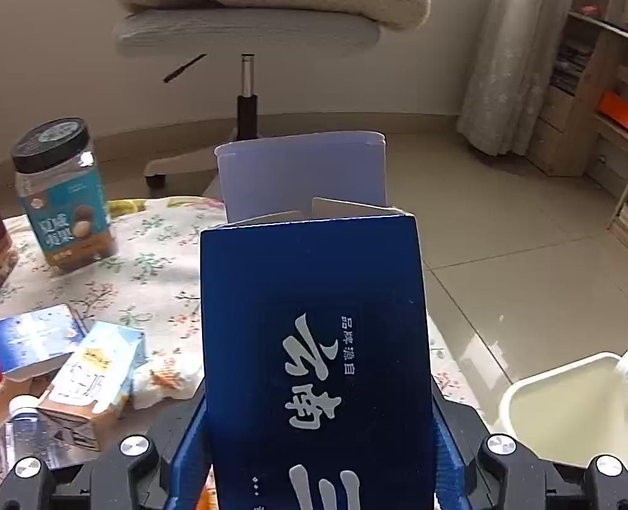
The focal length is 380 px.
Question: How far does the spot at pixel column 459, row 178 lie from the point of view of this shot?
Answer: About 123.0 cm

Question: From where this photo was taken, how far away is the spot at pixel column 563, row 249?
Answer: About 98.3 cm

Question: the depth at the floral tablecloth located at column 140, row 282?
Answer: About 38.7 cm

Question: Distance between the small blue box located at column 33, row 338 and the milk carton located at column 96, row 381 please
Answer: About 8.7 cm

